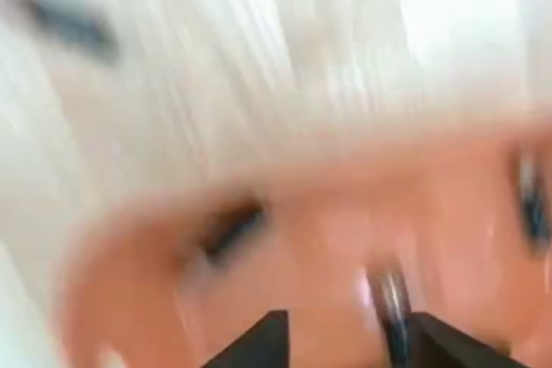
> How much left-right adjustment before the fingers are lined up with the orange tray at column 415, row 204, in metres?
0.04 right
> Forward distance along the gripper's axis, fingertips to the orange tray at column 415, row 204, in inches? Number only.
4
